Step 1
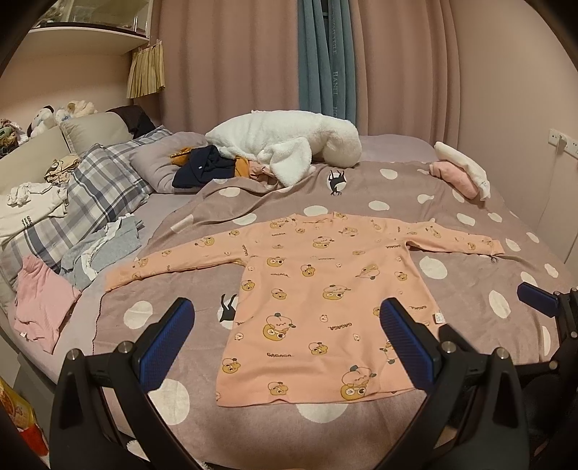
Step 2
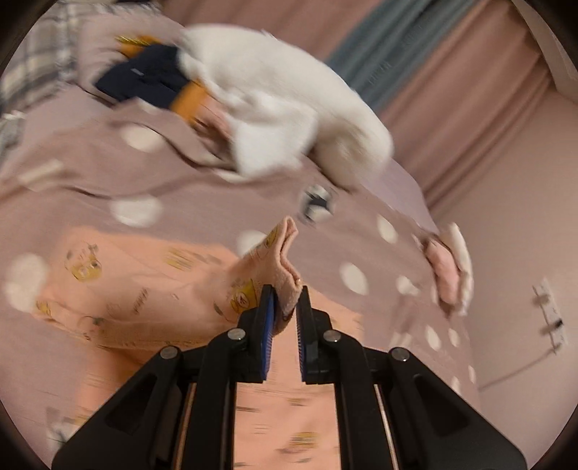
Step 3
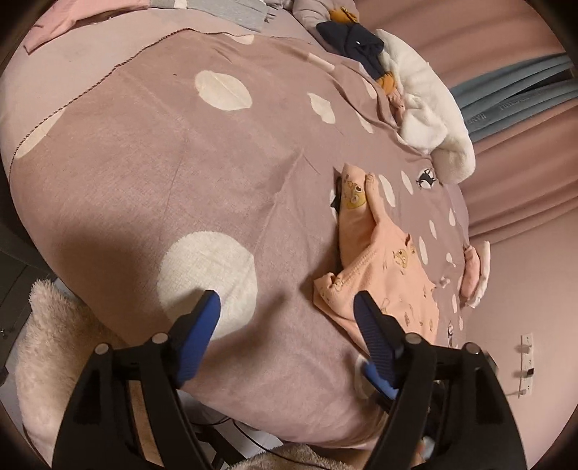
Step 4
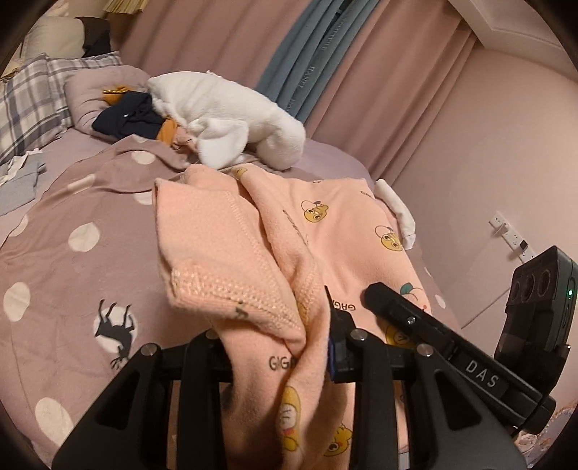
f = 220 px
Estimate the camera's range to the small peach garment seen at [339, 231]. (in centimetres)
16.9cm, roughly.
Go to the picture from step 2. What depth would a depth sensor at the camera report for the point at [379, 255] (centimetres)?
Roughly 47.7cm.
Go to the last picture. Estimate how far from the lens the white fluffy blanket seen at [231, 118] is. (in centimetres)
I'd say 55.0cm.
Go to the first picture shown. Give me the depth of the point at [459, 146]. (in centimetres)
It's about 131.1cm away.
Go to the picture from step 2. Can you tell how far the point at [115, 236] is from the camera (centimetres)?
About 20.8cm from the camera.
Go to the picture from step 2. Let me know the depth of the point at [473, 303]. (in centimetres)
Depth: 90.4cm.
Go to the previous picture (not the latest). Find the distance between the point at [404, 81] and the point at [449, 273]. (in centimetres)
roughly 64.6cm
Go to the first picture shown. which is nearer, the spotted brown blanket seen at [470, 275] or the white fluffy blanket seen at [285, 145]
The spotted brown blanket is closest.
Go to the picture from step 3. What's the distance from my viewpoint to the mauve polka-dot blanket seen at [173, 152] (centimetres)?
12.9cm.
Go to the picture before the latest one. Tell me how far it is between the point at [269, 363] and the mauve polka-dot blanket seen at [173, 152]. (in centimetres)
About 15.9cm, straight-line.
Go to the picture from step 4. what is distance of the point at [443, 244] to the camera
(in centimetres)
It's 115.6cm away.
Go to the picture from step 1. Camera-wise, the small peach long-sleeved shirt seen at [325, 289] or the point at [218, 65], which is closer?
The small peach long-sleeved shirt seen at [325, 289] is nearer.
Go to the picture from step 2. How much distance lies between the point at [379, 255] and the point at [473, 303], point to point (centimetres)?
About 101.4cm, straight-line.
